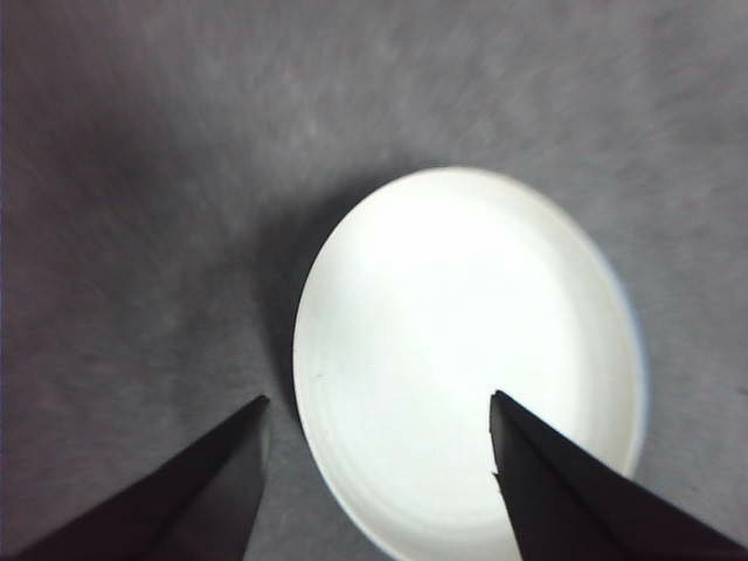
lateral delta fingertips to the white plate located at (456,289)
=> right: 4.0 cm
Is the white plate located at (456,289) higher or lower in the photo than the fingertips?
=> higher
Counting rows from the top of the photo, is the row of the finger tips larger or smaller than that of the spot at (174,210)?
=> larger
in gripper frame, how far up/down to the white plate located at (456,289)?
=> down: 3.7 cm
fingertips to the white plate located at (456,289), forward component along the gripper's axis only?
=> 17.2 cm
